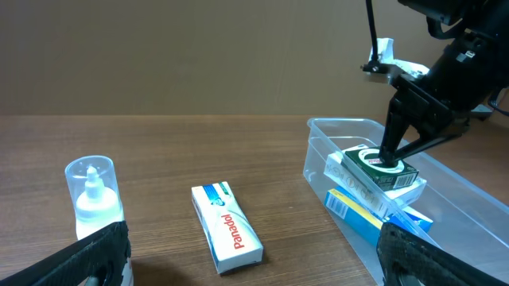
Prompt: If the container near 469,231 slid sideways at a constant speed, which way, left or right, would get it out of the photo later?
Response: left

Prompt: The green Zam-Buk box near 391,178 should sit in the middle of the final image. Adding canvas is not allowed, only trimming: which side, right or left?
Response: left

